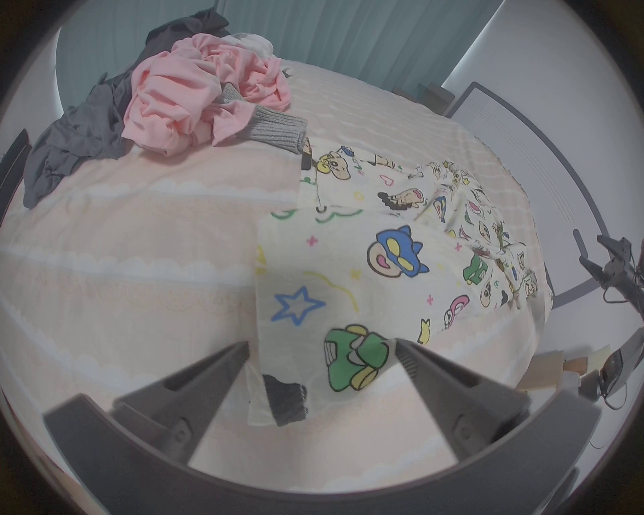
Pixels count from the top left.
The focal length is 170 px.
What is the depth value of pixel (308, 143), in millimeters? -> The depth is 198 millimeters.
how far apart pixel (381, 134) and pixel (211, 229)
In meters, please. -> I get 0.371 meters.
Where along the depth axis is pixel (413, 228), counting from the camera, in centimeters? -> Roughly 12.9 centimeters from the viewpoint.
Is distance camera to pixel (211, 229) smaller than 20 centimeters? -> yes
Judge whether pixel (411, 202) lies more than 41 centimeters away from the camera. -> no
